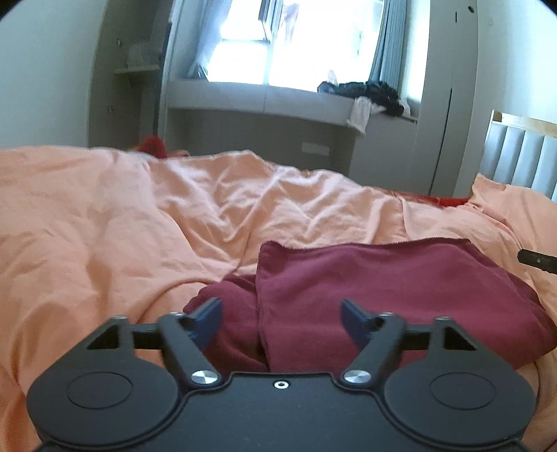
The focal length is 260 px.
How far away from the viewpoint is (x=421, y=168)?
1775mm

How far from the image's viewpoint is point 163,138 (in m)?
1.518

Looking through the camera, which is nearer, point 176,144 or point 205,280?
point 205,280

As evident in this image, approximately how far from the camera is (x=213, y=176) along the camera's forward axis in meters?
0.620

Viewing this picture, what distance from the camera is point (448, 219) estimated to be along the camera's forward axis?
569 millimetres

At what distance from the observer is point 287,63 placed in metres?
2.028

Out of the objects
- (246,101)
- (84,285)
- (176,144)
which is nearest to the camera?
(84,285)

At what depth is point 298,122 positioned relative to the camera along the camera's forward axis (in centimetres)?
206.8

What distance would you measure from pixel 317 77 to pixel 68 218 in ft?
7.991

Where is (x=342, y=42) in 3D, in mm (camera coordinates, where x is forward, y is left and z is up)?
(1962, -596, 1954)

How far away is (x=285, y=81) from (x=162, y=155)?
1.599m

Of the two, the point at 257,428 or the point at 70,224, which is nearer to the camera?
the point at 257,428

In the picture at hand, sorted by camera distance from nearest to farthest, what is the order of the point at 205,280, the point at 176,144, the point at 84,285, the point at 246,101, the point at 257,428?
1. the point at 257,428
2. the point at 84,285
3. the point at 205,280
4. the point at 246,101
5. the point at 176,144

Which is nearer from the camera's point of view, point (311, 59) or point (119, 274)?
point (119, 274)

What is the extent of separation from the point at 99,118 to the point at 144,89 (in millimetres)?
634

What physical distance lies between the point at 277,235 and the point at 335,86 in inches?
66.35

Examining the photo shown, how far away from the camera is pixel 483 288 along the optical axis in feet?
0.814

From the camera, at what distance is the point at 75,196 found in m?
0.362

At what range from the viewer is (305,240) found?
0.407 meters

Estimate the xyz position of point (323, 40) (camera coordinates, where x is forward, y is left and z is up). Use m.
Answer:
(1.962, -0.401, 1.957)

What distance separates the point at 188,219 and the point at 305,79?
2266 millimetres

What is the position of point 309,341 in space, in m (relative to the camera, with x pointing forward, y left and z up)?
(0.174, -0.019, -0.070)

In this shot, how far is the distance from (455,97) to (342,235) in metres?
2.015
